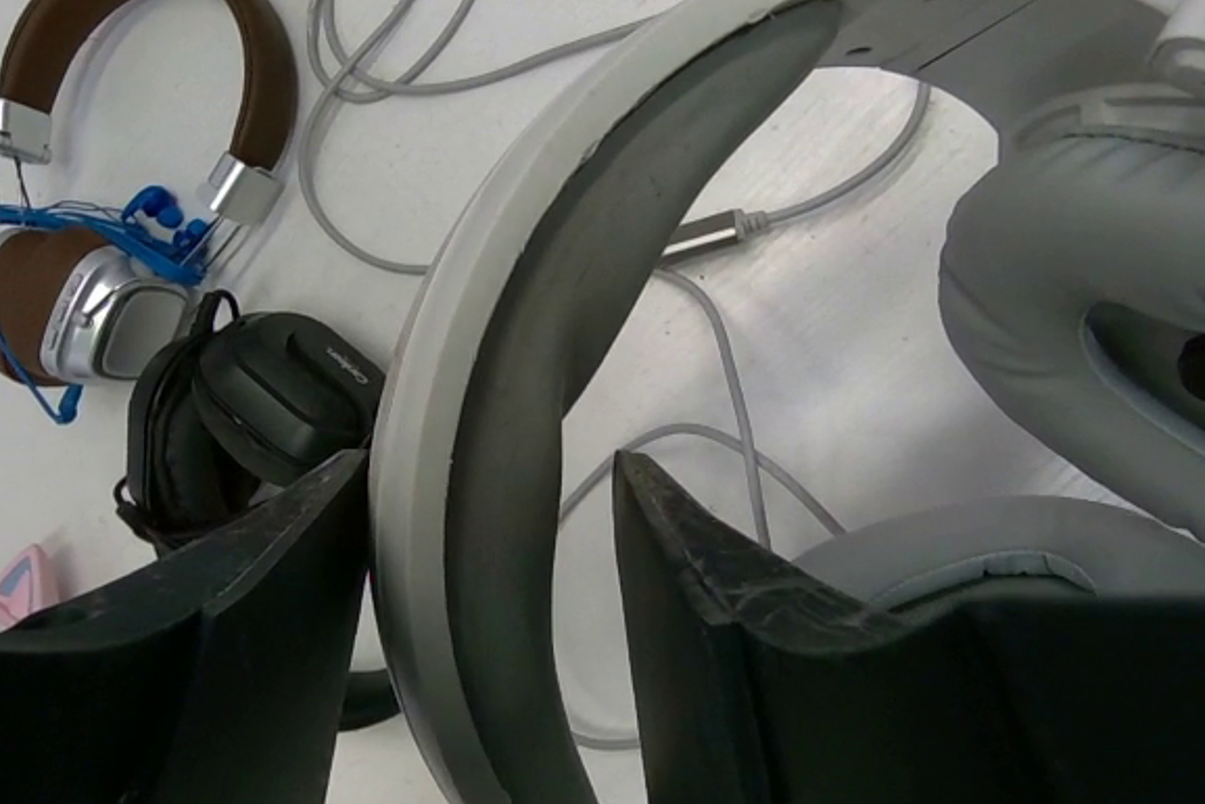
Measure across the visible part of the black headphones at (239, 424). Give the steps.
True span ≈ 11.4 cm
Opposite edges: (144, 538), (322, 325)
Span in the image = √((322 - 144)² + (538 - 325)²) = 278 px
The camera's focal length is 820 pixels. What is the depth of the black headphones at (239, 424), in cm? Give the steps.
Depth = focal length × true span / span in the image = 820 × 11.4 / 278 = 33.6 cm
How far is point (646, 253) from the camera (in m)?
0.12
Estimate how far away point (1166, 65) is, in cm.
11.1
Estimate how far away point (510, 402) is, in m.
0.11
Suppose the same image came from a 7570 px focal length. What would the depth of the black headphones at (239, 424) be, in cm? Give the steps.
Depth = focal length × true span / span in the image = 7570 × 11.4 / 278 = 310.4 cm
